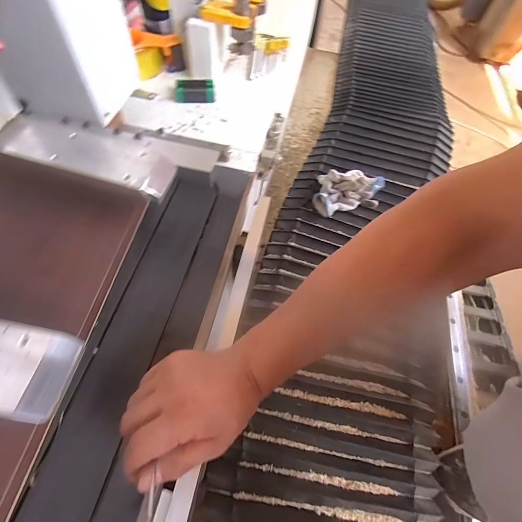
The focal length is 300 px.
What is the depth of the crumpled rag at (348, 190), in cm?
70.0
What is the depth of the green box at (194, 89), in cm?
60.3
